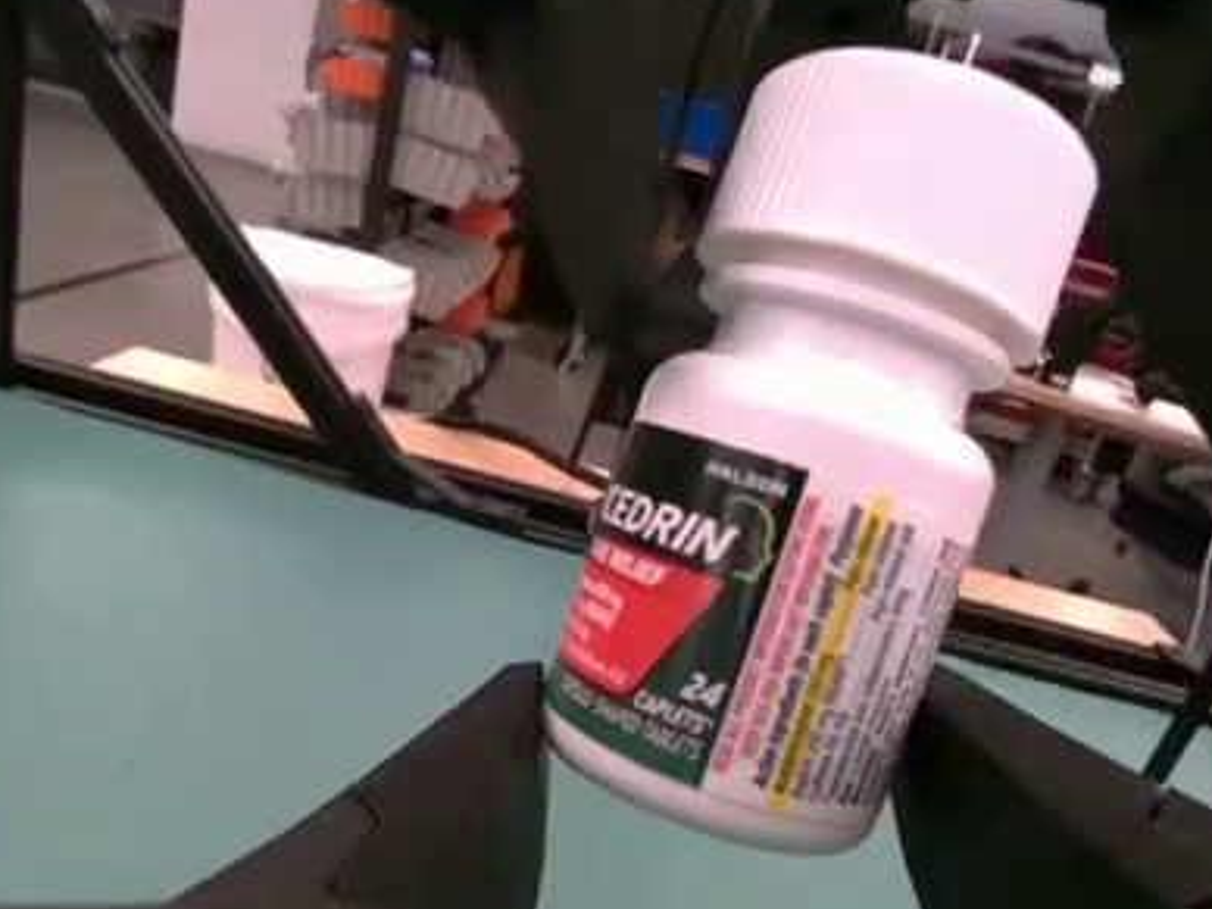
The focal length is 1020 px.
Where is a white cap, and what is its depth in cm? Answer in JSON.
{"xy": [910, 176], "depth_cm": 8.4}
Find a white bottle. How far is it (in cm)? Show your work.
Position in the image: (791, 504)
Edges: (686, 823), (943, 62)
Apparent size = sqrt((943 - 686)**2 + (823 - 62)**2) = 803 px
Actual size ~ 6.7 cm
Depth = focal length * actual size / apparent size = 1020 * 6.7 / 803 = 8.5 cm
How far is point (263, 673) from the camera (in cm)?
37.9
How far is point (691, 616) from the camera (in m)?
0.09
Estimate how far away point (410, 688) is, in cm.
39.5
